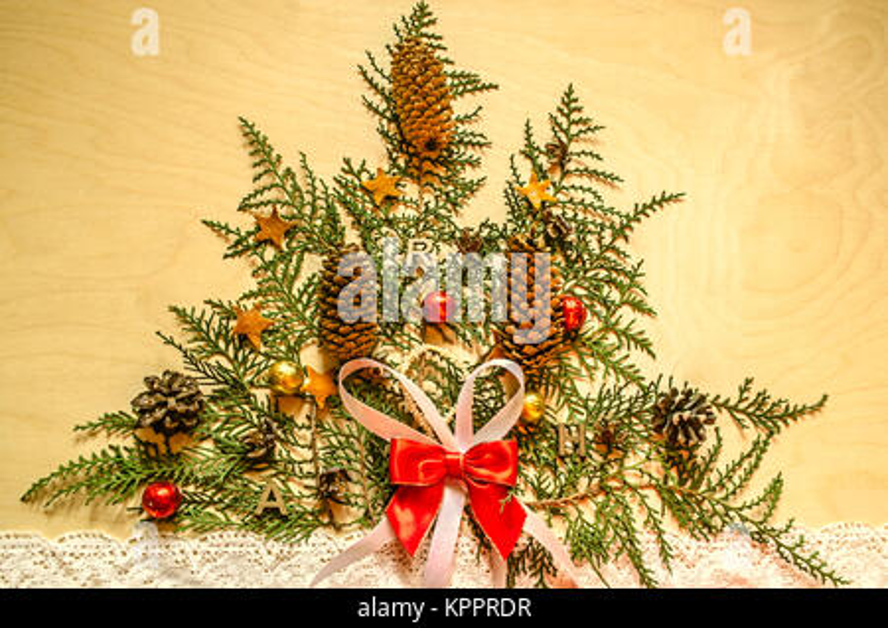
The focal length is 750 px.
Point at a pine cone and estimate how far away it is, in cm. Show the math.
Pixel: (531, 314)
Endpoints: (527, 237), (533, 382)
Size in the image = √((533 - 527)² + (382 - 237)²) = 145 px
Physical size ≈ 9.4 cm
Depth = focal length × physical size / size in the image = 750 × 9.4 / 145 = 48.6 cm
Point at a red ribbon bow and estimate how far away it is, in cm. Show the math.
Pixel: (466, 469)
Endpoints: (391, 480), (521, 506)
Size in the image = √((521 - 391)² + (506 - 480)²) = 133 px
Physical size ≈ 8.4 cm
Depth = focal length × physical size / size in the image = 750 × 8.4 / 133 = 47.4 cm
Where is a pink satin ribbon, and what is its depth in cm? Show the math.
Pixel: (450, 486)
Endpoints: (383, 364), (496, 585)
Size in the image = √((496 - 383)² + (585 - 364)²) = 248 px
Physical size ≈ 15.7 cm
Depth = focal length × physical size / size in the image = 750 × 15.7 / 248 = 47.5 cm
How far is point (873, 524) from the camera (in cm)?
52.9
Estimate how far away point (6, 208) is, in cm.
50.6
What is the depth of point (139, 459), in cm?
48.8
